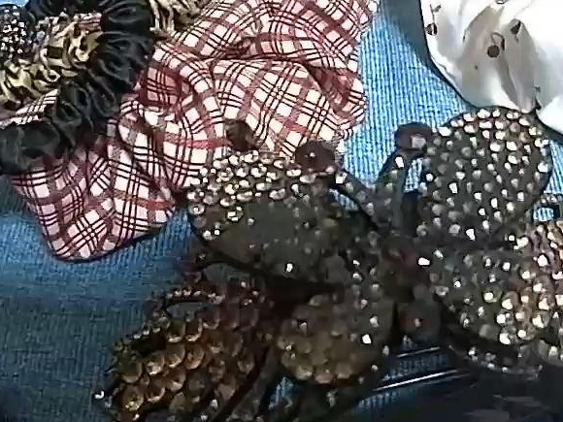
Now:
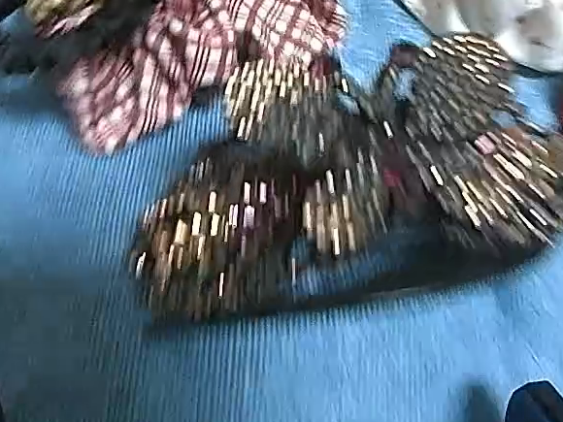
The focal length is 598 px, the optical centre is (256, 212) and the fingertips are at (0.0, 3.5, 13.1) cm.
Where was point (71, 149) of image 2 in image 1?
[43, 255]
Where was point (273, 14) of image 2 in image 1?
[274, 94]
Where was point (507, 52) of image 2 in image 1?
[552, 127]
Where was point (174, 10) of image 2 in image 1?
[156, 92]
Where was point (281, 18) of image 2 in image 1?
[284, 100]
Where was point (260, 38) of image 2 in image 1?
[257, 127]
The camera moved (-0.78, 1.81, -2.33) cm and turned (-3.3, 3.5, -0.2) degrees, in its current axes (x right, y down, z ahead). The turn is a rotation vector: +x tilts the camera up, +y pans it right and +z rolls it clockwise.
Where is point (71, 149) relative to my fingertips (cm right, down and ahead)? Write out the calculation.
Same point in image 1: (43, 255)
Lens distortion: small
With the camera's turn undone = (43, 255) rotated by (3.3, -3.5, 0.2) degrees = (1, 220)
Disparity in y = 220 - 149 = 71 px
Pixels from centre = 220 - 212 = 8 px
Depth = (focal length * move down - pixels from centre * move ahead) / disparity = (598 * 1.81 - 8 * (-2.33)) / 71 = (1082.38 - (-18.64)) / 71 = 1101.02 / 71 = 15.5 cm
Right of the camera: about -5.0 cm
Down from the camera: about -1.7 cm
From the fingertips = (right, down, depth) - fingertips = (-5.0, -1.7, 15.5) - (0.0, 3.5, 13.1) = (-5.0, -5.2, 2.4) cm
Between the fingers? no
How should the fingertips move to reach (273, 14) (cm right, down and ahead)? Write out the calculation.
Same point in image 1: (274, 94)
Lens distortion: too large to triangulate
Estimated depth: about 14.3 cm
Right of the camera: about 0.4 cm
Down from the camera: about -4.9 cm
From the fingertips = (right, down, depth) - fingertips = (0.4, -4.9, 14.3) - (0.0, 3.5, 13.1) = (0.4, -8.4, 1.2) cm
Between the fingers? no
